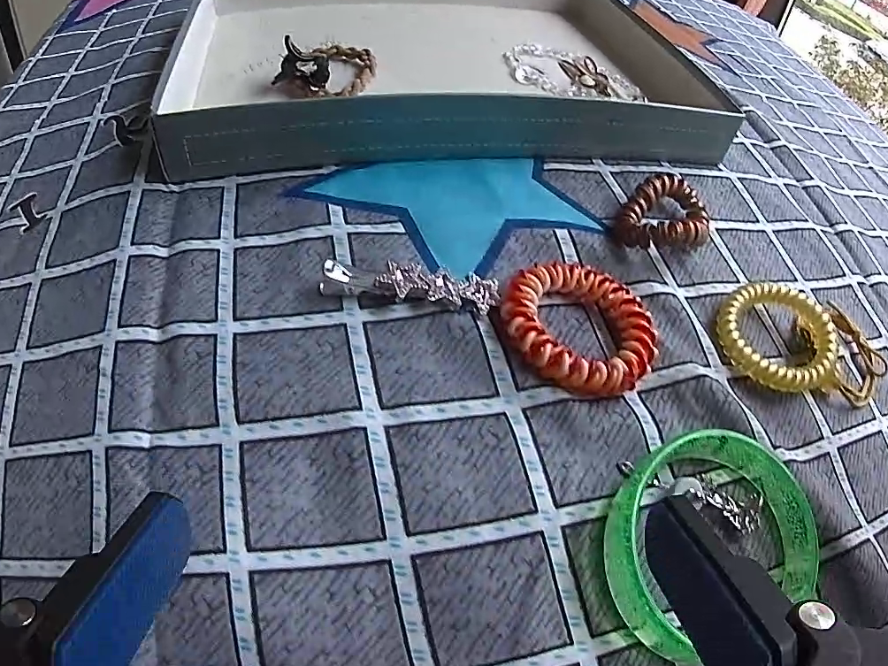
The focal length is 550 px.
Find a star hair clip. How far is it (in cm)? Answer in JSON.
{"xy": [401, 280], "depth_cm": 18.2}
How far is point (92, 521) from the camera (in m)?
0.133
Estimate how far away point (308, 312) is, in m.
0.182
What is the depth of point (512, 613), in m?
0.130
